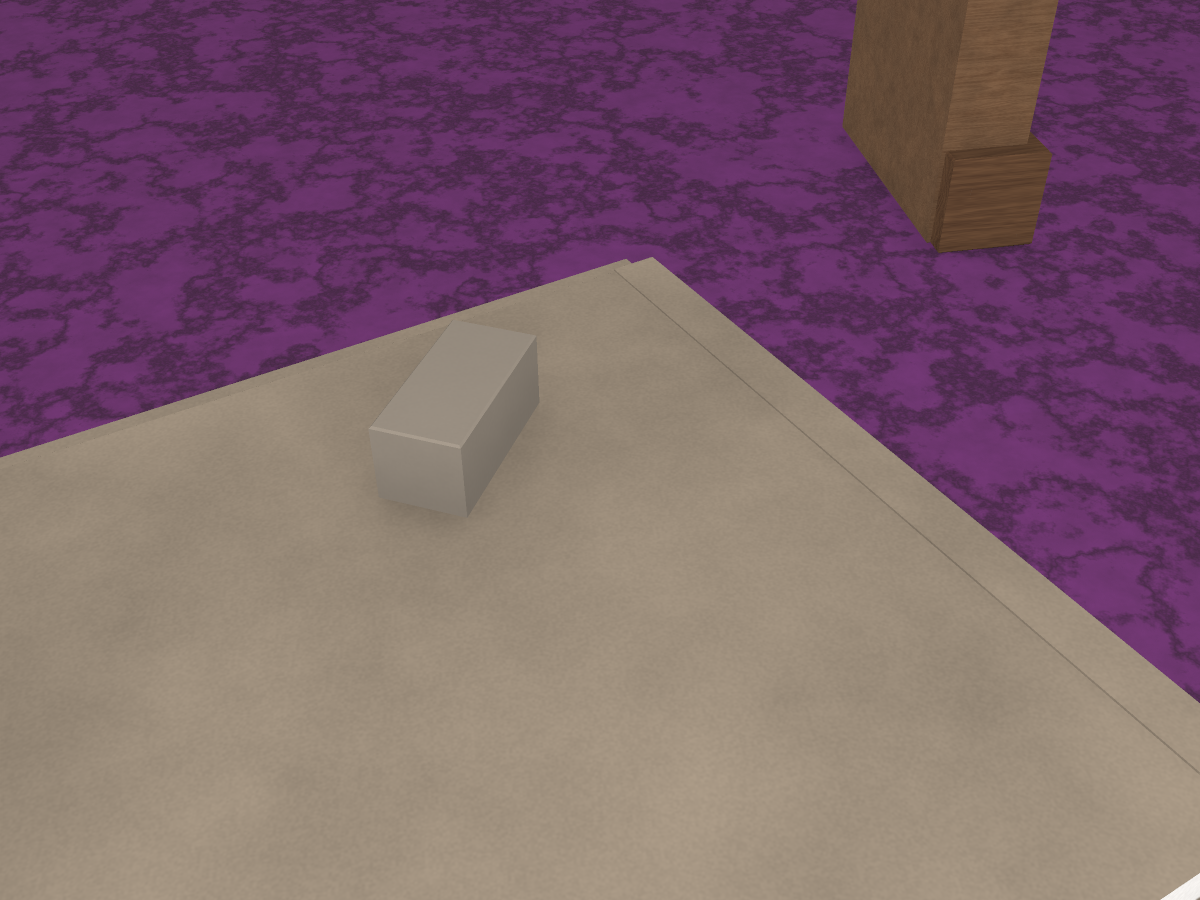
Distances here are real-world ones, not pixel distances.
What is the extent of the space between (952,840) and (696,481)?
0.094m

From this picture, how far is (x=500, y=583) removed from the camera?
24.8 cm

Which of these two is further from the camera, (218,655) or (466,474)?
(466,474)

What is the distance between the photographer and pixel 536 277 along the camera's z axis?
2.659 metres

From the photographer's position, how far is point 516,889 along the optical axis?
19.7 centimetres

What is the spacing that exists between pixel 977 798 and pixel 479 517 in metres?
0.109

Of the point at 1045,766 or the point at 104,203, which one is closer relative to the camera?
the point at 1045,766

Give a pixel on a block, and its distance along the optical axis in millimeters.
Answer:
(455, 418), 257 millimeters

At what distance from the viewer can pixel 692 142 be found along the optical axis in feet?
10.281

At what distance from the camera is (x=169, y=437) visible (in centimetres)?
28.3

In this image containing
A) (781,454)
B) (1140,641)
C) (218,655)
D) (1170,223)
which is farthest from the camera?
(1170,223)

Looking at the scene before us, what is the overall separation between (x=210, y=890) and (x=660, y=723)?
7.7 cm

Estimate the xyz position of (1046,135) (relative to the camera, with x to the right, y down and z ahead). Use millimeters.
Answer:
(1086, -765, 3150)

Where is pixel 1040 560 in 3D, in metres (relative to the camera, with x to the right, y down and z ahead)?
(0.682, 0.171, 2.005)

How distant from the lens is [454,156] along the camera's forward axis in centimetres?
308.5

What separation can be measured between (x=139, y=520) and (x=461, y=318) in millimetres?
94

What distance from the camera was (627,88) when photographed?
3.380 metres

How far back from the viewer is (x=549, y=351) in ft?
1.010
